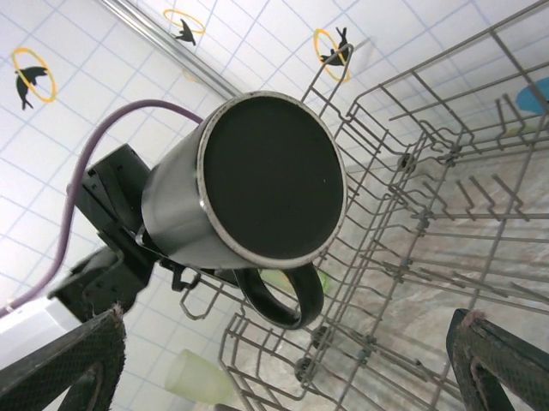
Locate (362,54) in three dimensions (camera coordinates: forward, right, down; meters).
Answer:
(0.519, 0.132, -0.236)

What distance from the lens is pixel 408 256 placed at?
1.502ft

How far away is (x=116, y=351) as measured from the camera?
3.58 inches

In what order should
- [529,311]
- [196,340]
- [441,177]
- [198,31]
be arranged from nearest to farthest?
1. [529,311]
2. [441,177]
3. [198,31]
4. [196,340]

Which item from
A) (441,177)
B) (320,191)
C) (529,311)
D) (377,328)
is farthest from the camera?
(441,177)

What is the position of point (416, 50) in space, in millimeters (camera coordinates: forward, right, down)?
(459, 191, -215)

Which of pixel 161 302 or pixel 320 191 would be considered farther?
pixel 161 302

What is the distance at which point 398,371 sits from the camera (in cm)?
39.4

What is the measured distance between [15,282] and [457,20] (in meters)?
0.873

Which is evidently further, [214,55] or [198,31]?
[214,55]

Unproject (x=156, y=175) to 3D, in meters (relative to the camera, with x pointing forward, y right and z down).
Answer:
(0.182, -0.066, -0.017)

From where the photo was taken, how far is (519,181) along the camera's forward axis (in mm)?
380

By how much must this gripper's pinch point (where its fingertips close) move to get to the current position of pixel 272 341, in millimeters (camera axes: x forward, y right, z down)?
(554, -12, 228)

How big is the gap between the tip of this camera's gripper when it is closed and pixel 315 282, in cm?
7.2

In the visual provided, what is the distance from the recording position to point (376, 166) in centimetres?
71.0

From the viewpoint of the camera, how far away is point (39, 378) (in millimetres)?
64

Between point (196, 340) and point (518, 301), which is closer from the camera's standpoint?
point (518, 301)

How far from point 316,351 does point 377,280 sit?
140 millimetres

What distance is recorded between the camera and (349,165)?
2.721ft

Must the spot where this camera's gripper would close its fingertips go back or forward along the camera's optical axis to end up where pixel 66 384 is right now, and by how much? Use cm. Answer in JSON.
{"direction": "back", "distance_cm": 2.4}

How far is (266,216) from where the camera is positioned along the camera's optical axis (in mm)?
142

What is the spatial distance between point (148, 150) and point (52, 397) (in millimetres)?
765

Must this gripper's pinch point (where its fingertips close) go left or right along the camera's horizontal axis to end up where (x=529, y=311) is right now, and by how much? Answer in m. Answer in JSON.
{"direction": "right", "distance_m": 0.240}

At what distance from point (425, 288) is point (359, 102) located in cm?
35.7

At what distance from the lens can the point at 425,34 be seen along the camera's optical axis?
0.431m

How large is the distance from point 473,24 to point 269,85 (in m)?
0.426

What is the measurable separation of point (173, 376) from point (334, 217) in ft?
2.041
